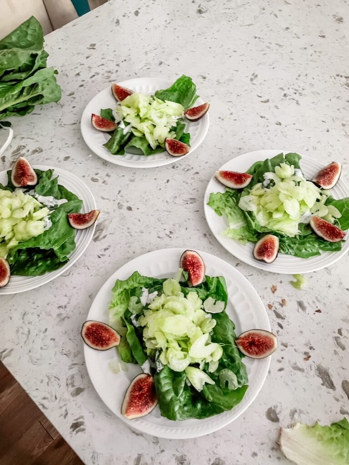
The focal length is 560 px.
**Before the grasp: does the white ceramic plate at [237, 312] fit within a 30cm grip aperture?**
yes

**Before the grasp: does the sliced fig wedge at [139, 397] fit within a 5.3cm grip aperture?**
yes

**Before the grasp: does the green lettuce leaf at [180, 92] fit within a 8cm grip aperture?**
yes

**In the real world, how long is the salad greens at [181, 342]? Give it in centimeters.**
18.8

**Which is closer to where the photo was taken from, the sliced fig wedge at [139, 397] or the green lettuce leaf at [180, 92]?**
sliced fig wedge

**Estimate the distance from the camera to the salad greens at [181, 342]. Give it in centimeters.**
64.0

